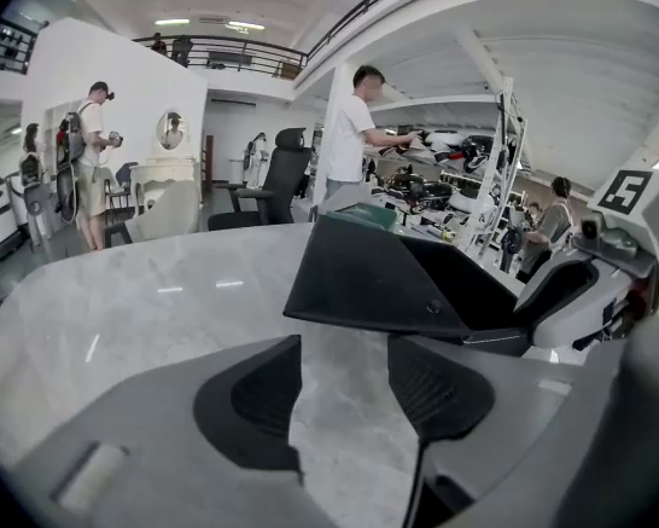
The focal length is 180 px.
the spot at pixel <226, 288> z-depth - 26.1 cm
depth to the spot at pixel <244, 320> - 21.7 cm
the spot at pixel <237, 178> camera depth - 444.6 cm
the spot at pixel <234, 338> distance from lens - 19.2 cm
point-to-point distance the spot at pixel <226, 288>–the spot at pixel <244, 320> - 7.5 cm
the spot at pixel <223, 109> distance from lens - 332.1 cm
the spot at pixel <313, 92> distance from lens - 286.5 cm
